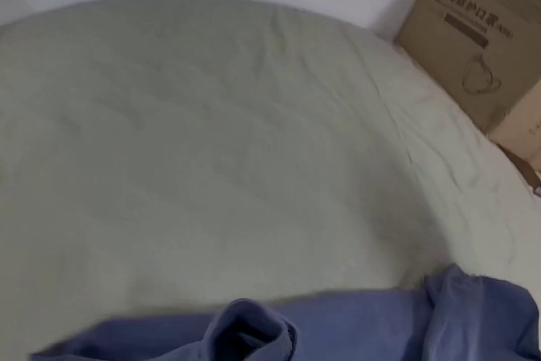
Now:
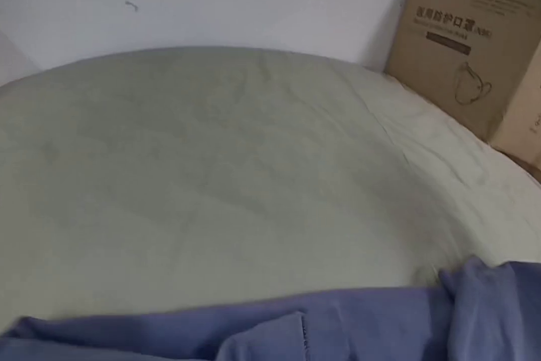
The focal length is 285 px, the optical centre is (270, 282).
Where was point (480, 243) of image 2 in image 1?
[462, 250]
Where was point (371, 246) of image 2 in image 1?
[372, 249]
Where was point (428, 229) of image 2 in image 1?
[419, 233]
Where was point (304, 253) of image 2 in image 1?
[319, 254]
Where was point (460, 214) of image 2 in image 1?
[449, 218]
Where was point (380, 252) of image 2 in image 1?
[378, 255]
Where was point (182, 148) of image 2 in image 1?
[206, 131]
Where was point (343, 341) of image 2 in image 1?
[346, 333]
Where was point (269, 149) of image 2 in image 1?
[289, 139]
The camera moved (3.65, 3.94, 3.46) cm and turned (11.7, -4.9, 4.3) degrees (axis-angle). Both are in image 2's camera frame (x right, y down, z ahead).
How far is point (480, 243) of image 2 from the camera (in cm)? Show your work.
In image 1: (462, 250)
Lens distortion: too large to triangulate
Depth ≈ 23.9 cm
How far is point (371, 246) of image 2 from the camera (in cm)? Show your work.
In image 1: (372, 249)
Lens distortion: small
With the camera's turn undone = (372, 249) rotated by (-11.7, 4.9, -4.3) degrees = (399, 299)
Shift in y = 299 - 246 = 53 px
Pixels from centre = 299 - 282 = 17 px
Depth = (focal length · move down - pixels from centre · move ahead) / shift = (285 · 3.94 - 17 · 3.46) / 53 = (1122.9 - 58.82) / 53 = 1064.08 / 53 = 20.1 cm
